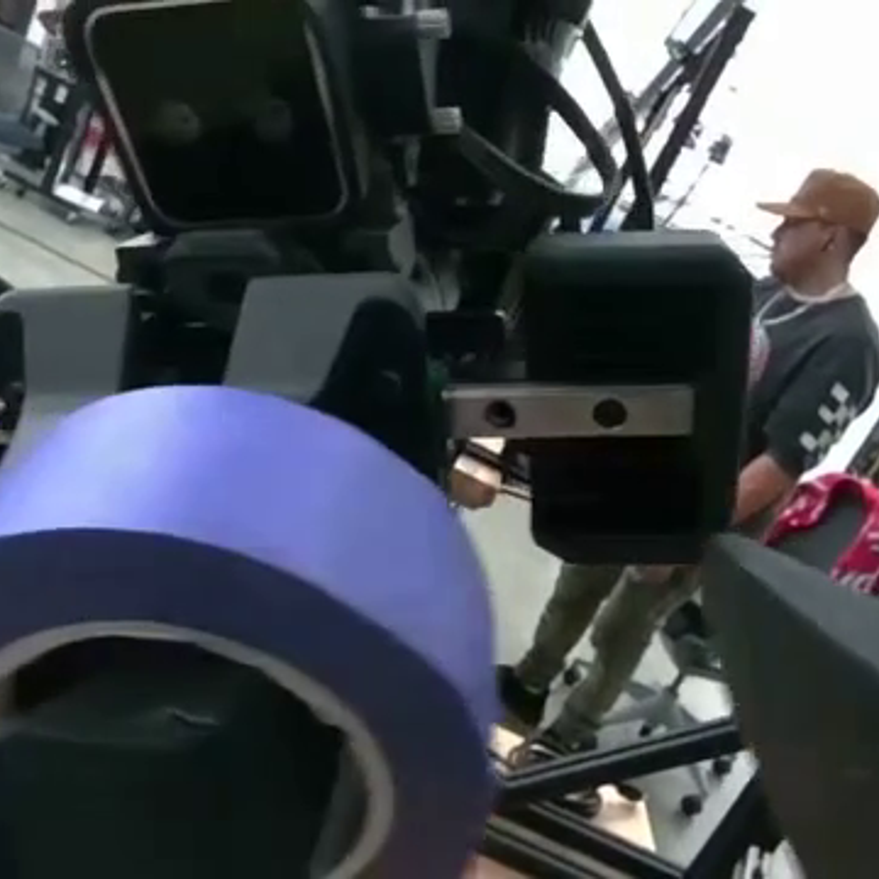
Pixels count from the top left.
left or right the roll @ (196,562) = Left.
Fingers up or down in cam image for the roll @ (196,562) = Up.
